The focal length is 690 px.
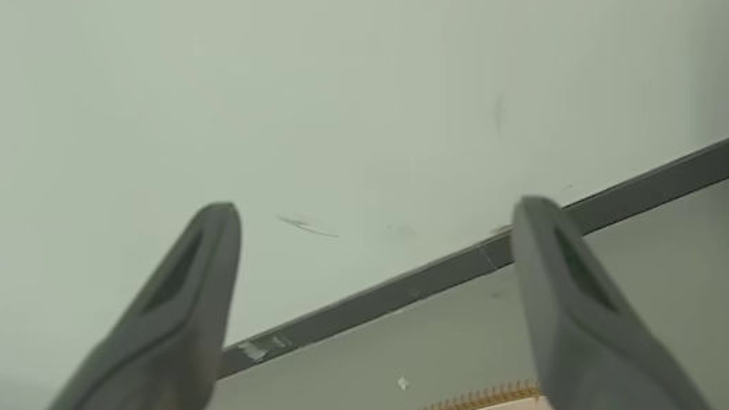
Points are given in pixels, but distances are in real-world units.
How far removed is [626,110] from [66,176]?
1.911ft

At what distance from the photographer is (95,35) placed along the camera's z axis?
24.86 inches

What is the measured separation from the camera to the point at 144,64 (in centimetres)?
64.9

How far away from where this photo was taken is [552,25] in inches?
23.19

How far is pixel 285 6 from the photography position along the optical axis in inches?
23.43

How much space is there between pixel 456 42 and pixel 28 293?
2.155 ft

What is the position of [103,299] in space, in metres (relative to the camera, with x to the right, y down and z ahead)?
(-0.339, 0.123, 0.896)

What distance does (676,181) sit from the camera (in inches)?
27.21

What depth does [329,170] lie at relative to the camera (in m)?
0.719

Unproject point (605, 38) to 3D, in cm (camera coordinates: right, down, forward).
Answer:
(20.5, -14.1, 59.3)

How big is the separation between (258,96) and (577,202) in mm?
340

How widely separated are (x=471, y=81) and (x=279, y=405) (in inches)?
18.70

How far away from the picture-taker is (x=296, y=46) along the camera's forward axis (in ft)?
2.040

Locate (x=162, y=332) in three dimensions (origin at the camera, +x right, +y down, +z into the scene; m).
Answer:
(-0.024, 0.016, 0.084)

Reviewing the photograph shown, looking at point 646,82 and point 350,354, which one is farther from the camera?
point 350,354

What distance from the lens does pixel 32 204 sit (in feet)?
2.597

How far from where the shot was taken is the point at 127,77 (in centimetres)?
66.0

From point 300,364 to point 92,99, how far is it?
42.2 cm

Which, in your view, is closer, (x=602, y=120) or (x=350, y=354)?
(x=602, y=120)

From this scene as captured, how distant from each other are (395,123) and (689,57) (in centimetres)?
26.2
